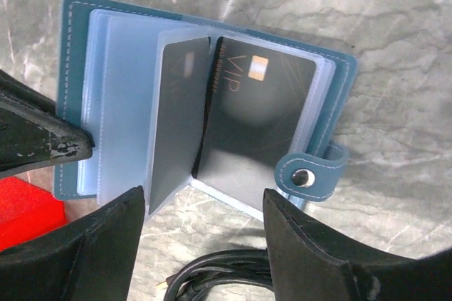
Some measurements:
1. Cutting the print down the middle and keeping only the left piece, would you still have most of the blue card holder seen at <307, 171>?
no
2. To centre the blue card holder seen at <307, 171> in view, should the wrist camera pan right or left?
right
